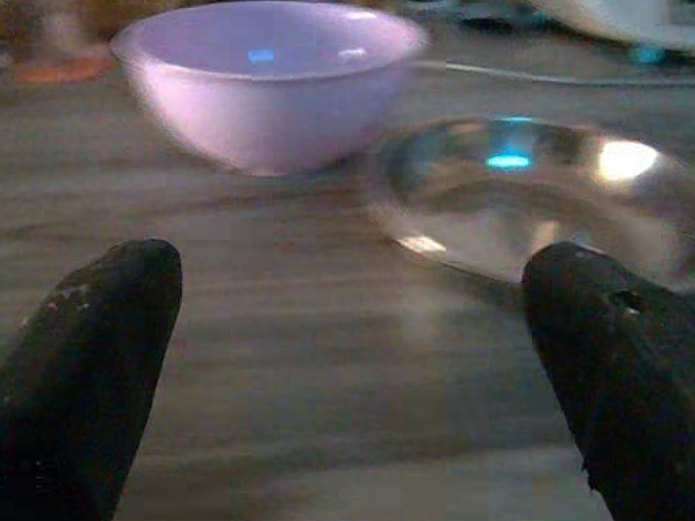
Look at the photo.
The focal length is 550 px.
Which has more distance from the camera: the surface at [248, 478] or the surface at [78, 333]? -> the surface at [248, 478]
Of the surface at [191, 189] and the surface at [388, 450], which is a longer way from the camera? -> the surface at [191, 189]
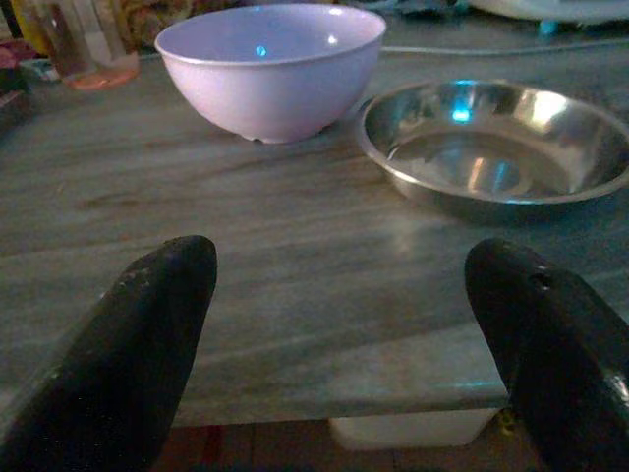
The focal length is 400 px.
Which has more distance from the camera: the surface at [537, 265] or the surface at [392, 345]? -> the surface at [392, 345]
Of the surface at [161, 265] and the surface at [415, 62], which is a longer way from the camera? -> the surface at [415, 62]
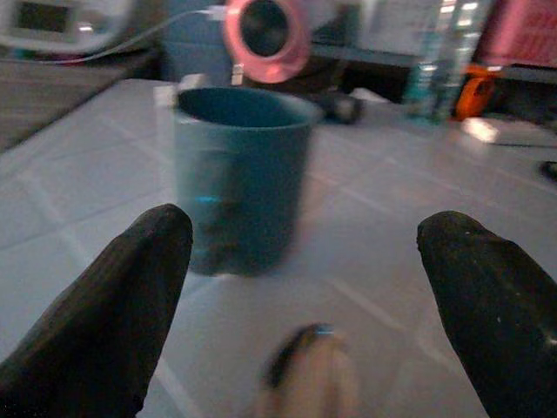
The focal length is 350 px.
Which has more distance from the camera: the surface at [506, 347] or the surface at [186, 400]? -> the surface at [186, 400]
Of the surface at [26, 209] and the surface at [513, 169], which is a longer way from the camera? -> the surface at [513, 169]
